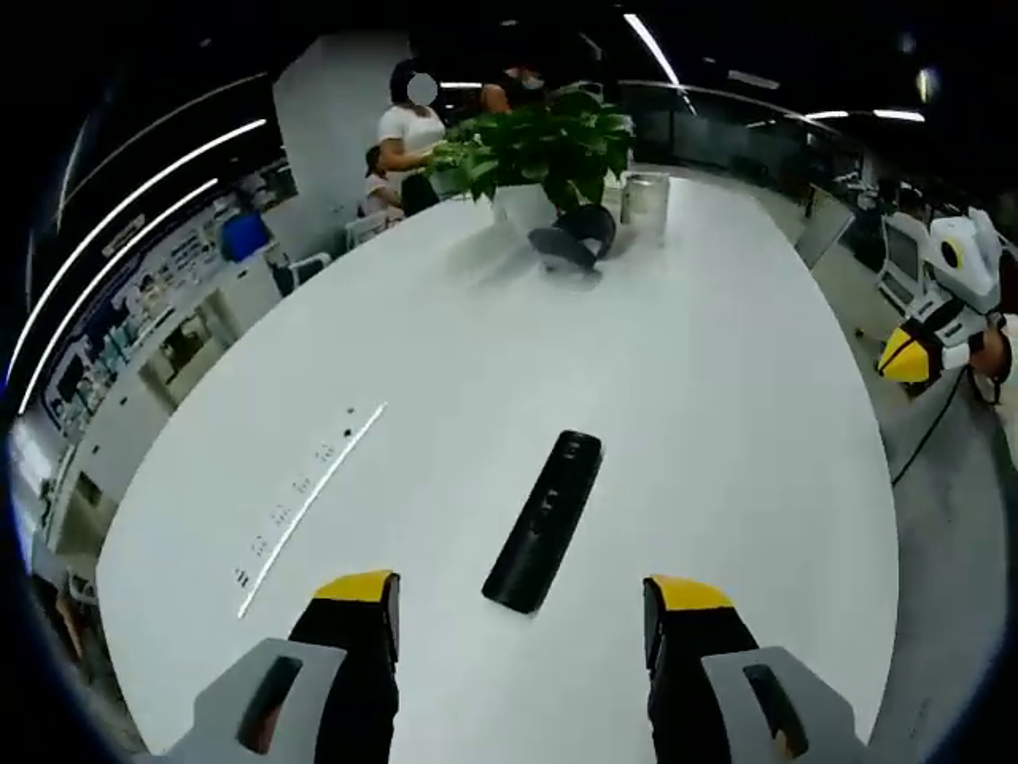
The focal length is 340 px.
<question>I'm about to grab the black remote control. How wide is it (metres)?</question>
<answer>0.043</answer>
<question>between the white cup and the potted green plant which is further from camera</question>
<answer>white cup</answer>
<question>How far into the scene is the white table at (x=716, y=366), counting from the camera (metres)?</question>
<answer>0.328</answer>
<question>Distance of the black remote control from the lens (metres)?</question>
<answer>0.236</answer>
